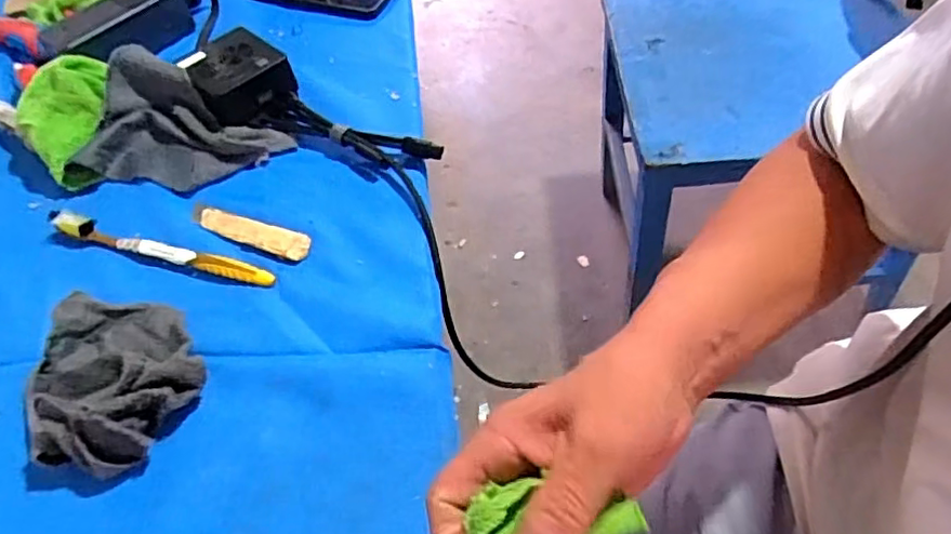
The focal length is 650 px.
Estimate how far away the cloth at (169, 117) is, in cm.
53.2
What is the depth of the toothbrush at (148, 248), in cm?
47.4
